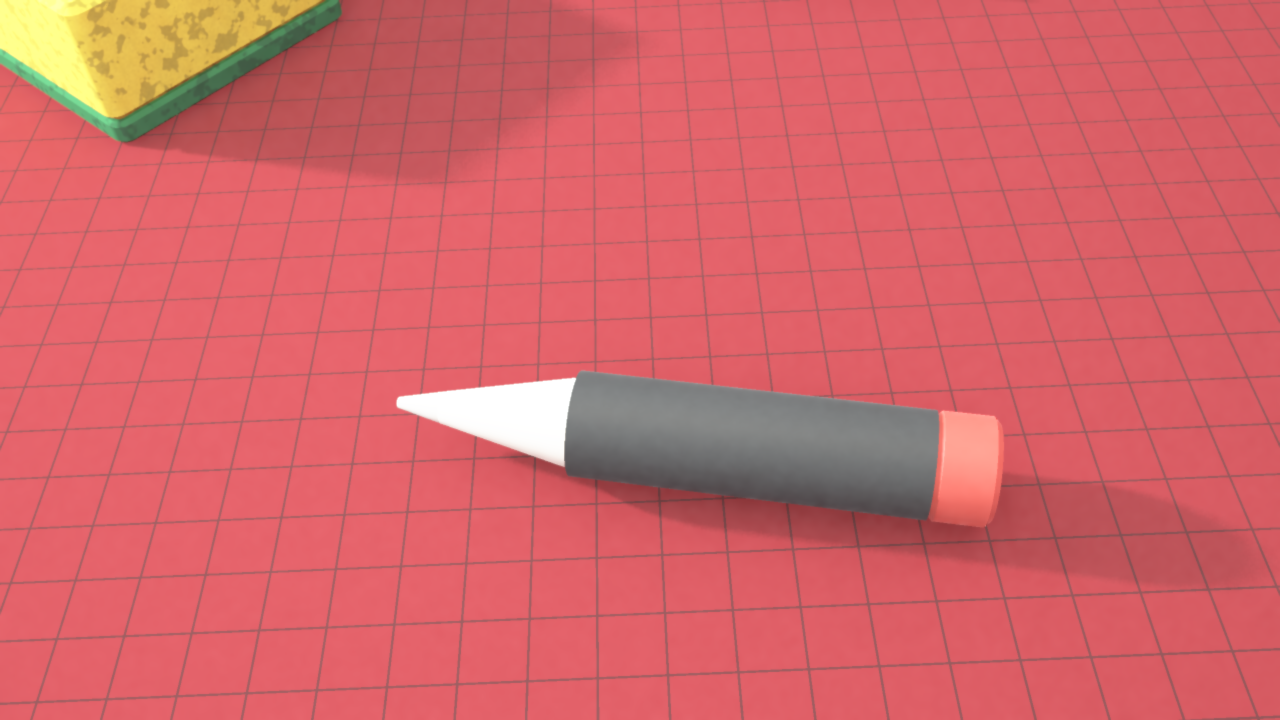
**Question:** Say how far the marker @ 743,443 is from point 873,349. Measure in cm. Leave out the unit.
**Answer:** 4.7

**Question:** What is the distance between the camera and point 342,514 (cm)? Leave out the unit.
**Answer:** 21.5

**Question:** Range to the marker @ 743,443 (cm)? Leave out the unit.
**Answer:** 20.1

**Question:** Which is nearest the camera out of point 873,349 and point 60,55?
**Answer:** point 873,349

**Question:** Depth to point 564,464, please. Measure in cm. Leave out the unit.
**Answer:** 21.1

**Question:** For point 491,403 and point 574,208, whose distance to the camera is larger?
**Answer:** point 574,208

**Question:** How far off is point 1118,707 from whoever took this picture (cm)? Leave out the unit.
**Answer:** 18.7

